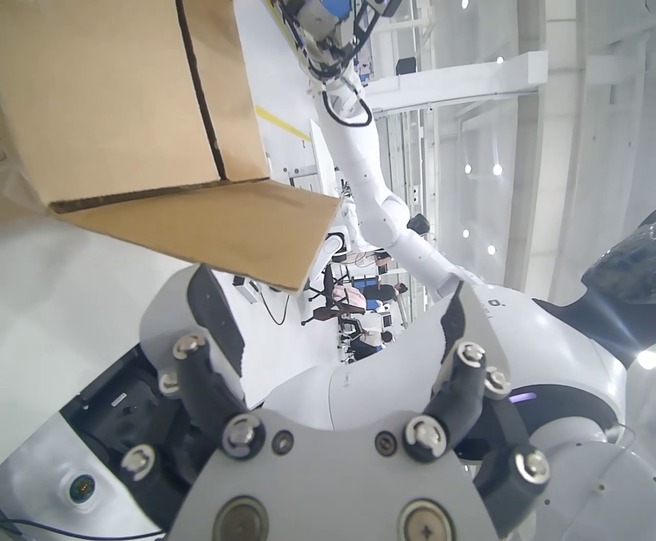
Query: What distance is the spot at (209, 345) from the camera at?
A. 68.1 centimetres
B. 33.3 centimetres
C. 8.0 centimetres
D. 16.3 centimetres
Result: C. 8.0 centimetres
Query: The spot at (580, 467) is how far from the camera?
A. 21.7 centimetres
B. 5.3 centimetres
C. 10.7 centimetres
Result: A. 21.7 centimetres
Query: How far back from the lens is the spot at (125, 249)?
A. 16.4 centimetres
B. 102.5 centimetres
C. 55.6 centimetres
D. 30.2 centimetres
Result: D. 30.2 centimetres
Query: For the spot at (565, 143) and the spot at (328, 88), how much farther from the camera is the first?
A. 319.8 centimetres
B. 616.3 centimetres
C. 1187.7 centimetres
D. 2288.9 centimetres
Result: A. 319.8 centimetres
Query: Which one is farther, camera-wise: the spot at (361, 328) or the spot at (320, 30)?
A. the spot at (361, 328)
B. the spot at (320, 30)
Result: A. the spot at (361, 328)
